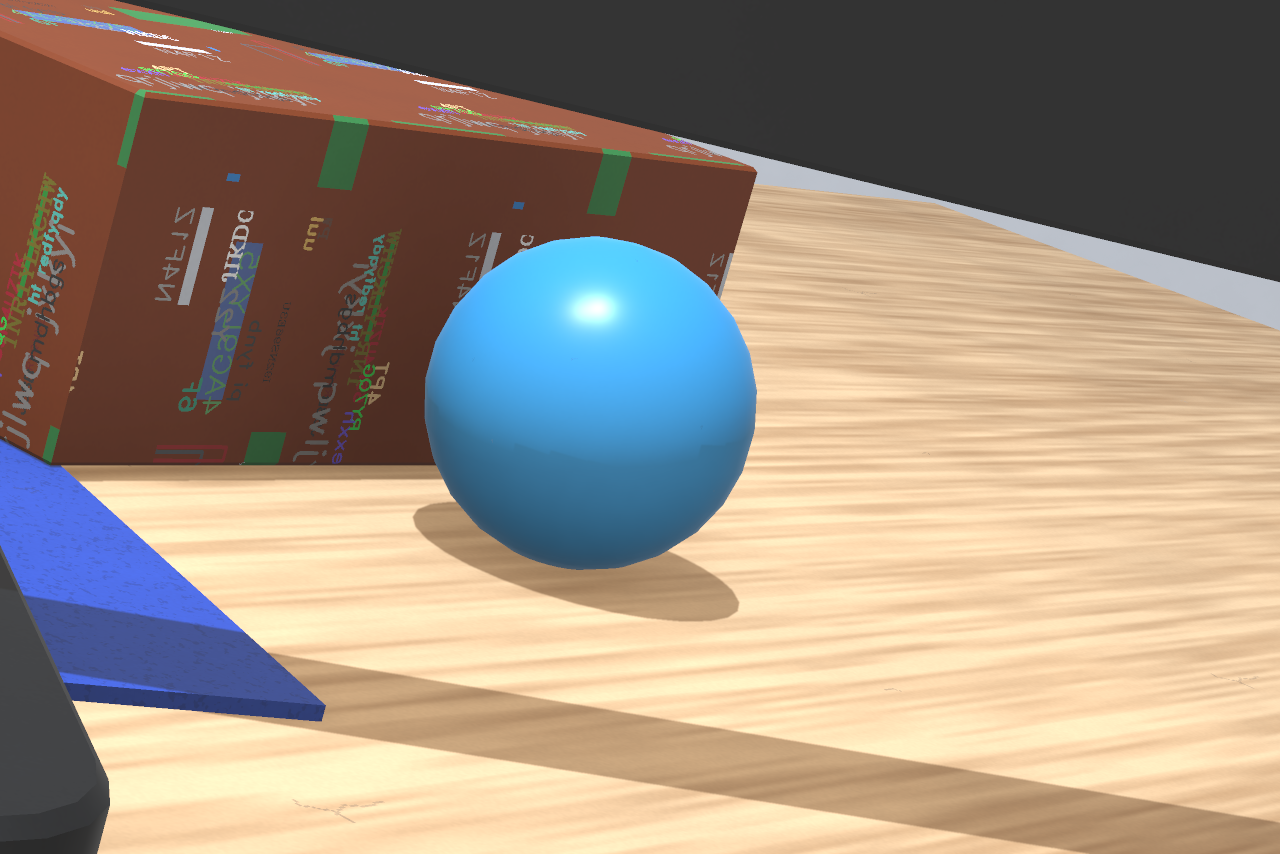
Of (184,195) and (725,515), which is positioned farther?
(725,515)

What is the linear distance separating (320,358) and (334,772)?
0.491 feet

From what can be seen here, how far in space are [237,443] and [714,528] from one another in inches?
4.30

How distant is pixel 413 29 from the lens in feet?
1.378

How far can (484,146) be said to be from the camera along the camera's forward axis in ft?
1.917

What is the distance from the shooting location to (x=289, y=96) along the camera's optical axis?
22.03 inches

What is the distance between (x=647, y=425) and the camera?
1.772 feet

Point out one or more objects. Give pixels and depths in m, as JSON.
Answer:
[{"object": "ball", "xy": [590, 403], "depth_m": 0.538}]

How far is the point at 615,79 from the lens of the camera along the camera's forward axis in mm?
431

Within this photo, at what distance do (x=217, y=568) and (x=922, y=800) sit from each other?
0.113 m

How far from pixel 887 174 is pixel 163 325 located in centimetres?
14.4

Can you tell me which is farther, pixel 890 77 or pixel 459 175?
pixel 459 175

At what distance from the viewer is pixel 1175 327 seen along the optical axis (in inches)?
43.94

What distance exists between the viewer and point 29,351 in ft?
1.747

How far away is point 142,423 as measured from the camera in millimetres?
542

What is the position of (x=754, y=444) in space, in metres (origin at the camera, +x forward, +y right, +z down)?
(0.721, 0.025, 0.004)

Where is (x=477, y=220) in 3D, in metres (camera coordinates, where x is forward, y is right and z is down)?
(0.590, -0.029, -0.037)

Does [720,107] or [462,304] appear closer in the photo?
[720,107]
